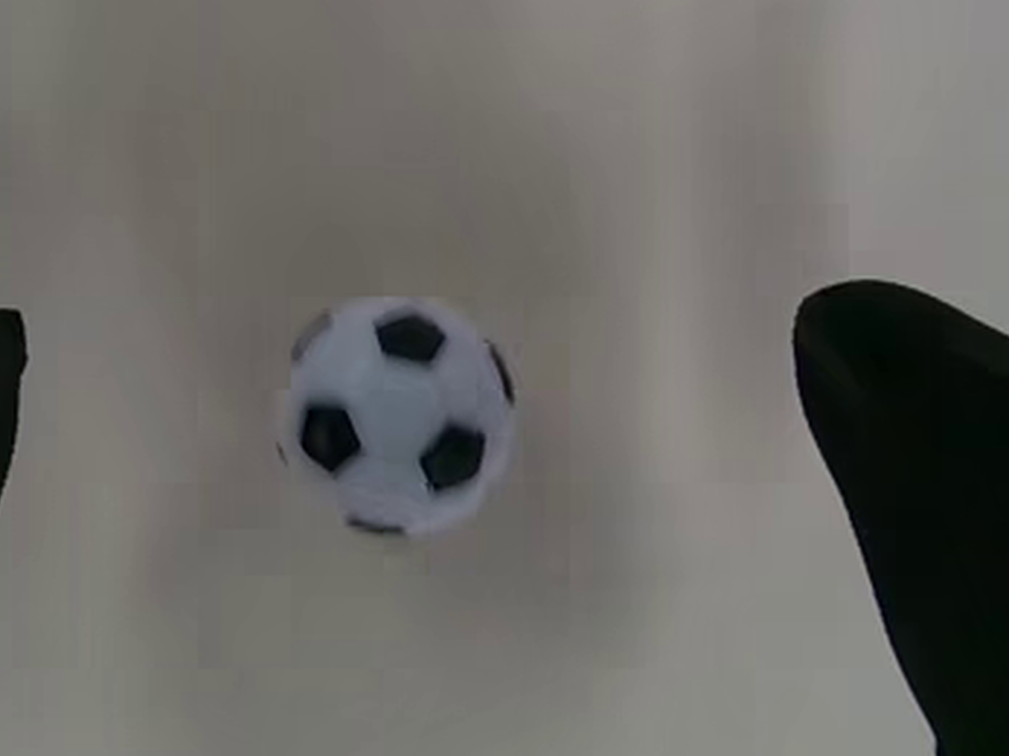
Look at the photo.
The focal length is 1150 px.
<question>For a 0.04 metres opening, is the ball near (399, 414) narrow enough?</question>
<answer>yes</answer>
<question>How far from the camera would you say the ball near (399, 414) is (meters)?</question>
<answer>approximately 0.099 metres</answer>
